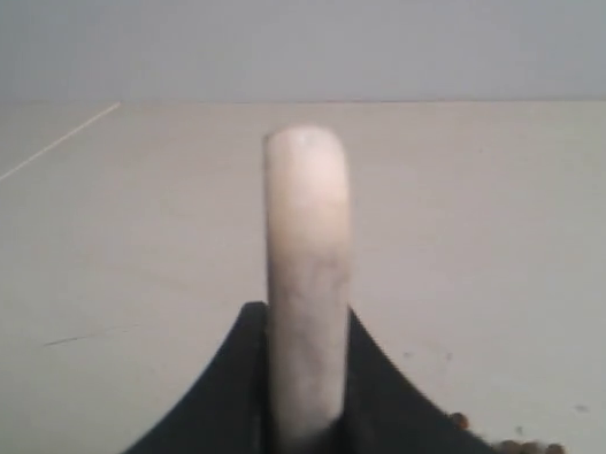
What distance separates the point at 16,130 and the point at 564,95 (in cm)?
74.8

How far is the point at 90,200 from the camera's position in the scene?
57.2 centimetres

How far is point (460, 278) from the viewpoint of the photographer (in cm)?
34.7

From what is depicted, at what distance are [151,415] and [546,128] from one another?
355 mm

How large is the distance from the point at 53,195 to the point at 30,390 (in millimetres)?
290

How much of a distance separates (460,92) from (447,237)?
198 mm

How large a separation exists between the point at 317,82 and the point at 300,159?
549mm

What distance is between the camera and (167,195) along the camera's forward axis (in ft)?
1.758

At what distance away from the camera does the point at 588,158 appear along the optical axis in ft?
1.338

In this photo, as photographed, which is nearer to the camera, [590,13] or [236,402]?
[236,402]

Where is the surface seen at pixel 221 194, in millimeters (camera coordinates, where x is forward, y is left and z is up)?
(510, 74, 29)

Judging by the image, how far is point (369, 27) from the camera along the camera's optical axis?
1.724 feet

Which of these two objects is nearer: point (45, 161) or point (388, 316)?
point (388, 316)

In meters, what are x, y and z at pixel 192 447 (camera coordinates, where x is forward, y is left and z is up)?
(0.070, 0.013, -0.026)

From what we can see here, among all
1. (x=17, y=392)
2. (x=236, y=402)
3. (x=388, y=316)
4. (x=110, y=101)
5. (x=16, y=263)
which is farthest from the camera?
(x=110, y=101)

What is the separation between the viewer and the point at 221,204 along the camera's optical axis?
497 mm

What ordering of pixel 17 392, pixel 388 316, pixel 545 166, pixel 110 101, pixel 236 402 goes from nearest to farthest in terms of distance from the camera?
pixel 236 402 → pixel 388 316 → pixel 17 392 → pixel 545 166 → pixel 110 101

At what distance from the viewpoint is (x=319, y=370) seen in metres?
0.080

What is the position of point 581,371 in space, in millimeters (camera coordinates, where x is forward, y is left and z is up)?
(278, -130, -67)

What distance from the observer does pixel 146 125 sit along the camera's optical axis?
0.701m

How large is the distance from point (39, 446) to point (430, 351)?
22.5cm

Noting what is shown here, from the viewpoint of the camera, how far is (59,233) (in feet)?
1.747

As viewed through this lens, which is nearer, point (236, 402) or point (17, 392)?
point (236, 402)
